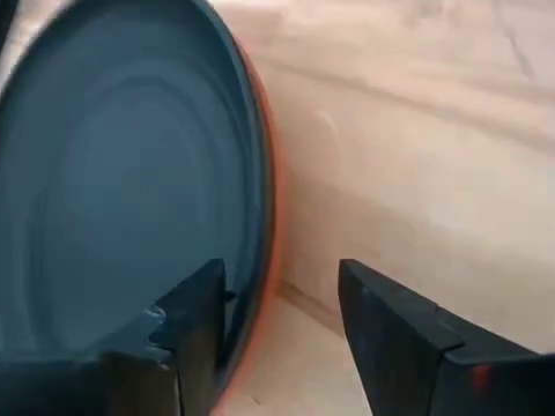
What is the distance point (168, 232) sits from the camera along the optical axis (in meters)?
0.146

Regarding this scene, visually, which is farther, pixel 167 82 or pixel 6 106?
pixel 6 106

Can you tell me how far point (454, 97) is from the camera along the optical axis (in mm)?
117

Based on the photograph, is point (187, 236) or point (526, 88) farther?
point (187, 236)

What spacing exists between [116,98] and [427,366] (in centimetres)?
16.4

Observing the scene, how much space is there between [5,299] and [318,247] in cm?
15.8

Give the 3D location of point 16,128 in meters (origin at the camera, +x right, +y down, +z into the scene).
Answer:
(-0.143, -0.043, 0.195)

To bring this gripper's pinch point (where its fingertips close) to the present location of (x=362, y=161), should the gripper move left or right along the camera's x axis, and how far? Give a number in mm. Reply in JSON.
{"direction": "right", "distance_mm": 25}

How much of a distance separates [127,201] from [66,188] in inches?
1.71

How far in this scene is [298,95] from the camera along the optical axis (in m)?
0.149

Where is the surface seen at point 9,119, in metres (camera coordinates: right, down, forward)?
(-0.148, -0.049, 0.197)

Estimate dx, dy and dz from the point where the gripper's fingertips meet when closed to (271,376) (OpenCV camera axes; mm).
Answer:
(-6, 39, 21)

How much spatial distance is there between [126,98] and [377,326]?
0.471 ft

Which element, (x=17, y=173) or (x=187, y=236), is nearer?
(x=187, y=236)

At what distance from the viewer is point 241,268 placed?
11.2 centimetres

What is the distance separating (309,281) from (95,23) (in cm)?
15.3

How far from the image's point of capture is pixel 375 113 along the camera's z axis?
13.0 centimetres

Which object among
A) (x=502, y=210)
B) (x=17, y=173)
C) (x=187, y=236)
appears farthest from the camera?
(x=17, y=173)

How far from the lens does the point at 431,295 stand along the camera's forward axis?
0.109 metres

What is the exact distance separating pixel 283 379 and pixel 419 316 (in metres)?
0.072

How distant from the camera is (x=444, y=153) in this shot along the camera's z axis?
0.378ft

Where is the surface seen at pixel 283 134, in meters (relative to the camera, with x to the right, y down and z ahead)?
(0.002, -0.029, 0.150)

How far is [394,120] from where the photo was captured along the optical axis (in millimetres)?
126

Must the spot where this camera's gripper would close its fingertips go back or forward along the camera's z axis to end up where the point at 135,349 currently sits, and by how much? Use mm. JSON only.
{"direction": "back", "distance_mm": 53}

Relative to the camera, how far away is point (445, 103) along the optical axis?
0.118 metres

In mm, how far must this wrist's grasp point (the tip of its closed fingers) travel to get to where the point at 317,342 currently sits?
30

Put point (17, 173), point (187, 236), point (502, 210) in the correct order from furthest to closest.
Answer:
1. point (17, 173)
2. point (187, 236)
3. point (502, 210)
